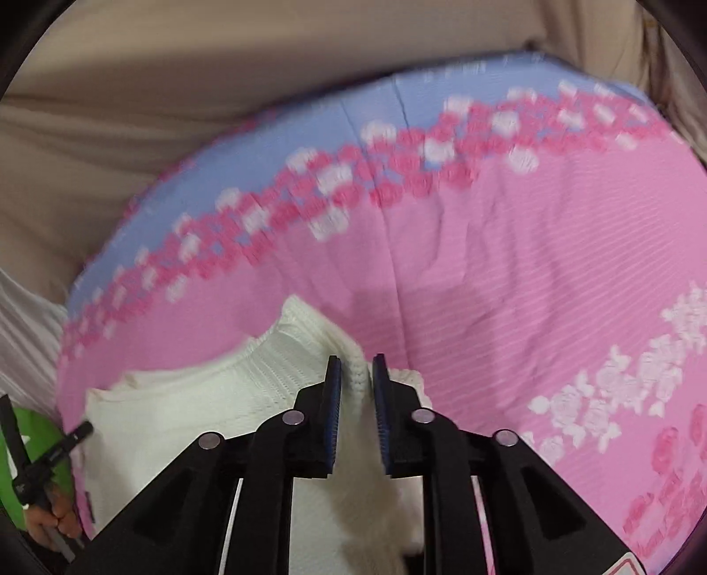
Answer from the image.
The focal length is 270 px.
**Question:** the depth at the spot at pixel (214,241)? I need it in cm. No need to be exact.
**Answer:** 26

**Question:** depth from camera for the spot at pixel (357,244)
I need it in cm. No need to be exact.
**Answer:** 20

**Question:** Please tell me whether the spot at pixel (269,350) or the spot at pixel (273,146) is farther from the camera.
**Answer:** spot at pixel (273,146)

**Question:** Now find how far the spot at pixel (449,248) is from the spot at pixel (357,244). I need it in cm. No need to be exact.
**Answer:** 7

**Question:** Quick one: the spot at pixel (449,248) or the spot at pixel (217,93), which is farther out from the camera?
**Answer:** spot at pixel (217,93)

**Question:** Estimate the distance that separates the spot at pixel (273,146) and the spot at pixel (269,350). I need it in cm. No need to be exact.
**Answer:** 26

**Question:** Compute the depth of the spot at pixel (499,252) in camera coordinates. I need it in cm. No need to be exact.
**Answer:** 16

